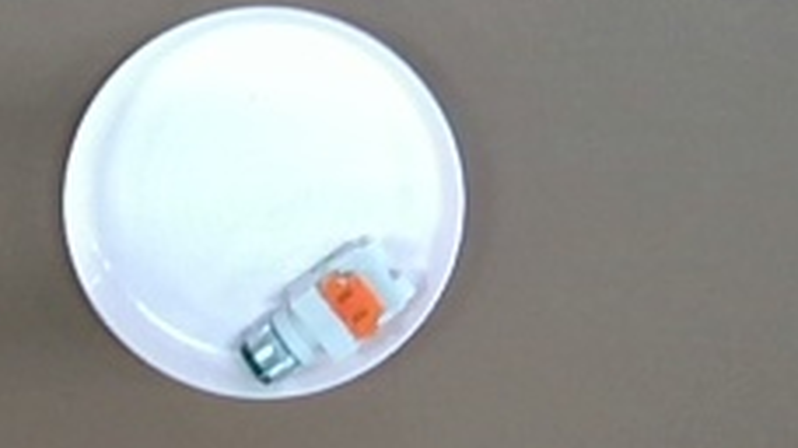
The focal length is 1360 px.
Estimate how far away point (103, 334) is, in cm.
65.6
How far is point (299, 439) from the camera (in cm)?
66.3
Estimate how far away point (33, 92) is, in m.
0.637
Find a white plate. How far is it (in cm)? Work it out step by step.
Position in the image: (260, 141)
Edge pixels: (125, 63), (402, 341)
Size in pixels = √((402 - 125)² + (341 - 63)²) = 392 px
True size ≈ 18.3 cm
Distance from the camera = focal length × true size / size in pixels = 1360 × 18.3 / 392 = 63.5 cm
